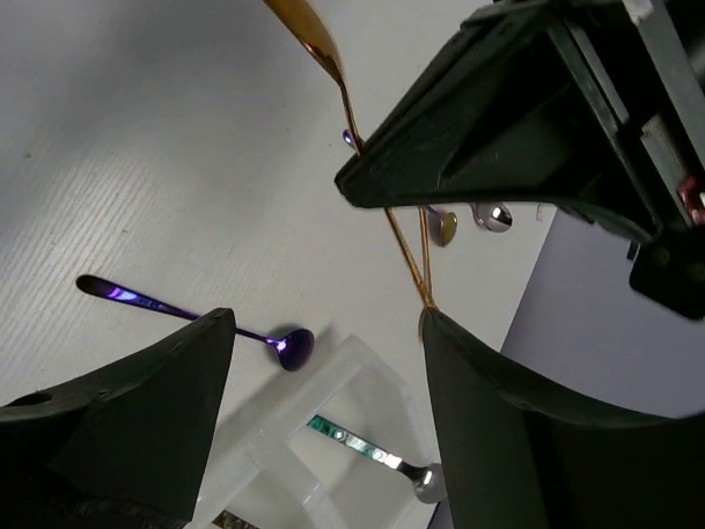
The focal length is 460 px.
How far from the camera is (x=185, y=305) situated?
32.5 centimetres

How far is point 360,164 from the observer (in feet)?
0.521

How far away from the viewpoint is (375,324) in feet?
1.562

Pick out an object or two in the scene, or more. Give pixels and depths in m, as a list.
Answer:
- teal-handled utensil [358, 442]: 0.434 m
- white tray [349, 372]: 0.396 m
- purple spoon [152, 302]: 0.305 m

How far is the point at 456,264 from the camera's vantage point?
1.849ft

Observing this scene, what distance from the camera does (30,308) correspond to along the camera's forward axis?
0.259 metres

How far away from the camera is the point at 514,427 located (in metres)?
0.070

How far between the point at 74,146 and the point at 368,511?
40.6cm

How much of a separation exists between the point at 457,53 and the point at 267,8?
0.222 m

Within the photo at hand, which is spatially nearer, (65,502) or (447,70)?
(65,502)

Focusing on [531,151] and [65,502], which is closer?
[65,502]

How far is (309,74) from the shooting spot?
36.3 centimetres

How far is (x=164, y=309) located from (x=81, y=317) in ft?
0.167

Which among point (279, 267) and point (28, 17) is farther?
point (279, 267)

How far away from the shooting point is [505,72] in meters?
0.150

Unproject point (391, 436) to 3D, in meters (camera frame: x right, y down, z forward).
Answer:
(0.040, 0.177, 0.464)

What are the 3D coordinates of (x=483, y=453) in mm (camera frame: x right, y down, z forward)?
(25, 36, 86)

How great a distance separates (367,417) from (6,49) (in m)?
0.417
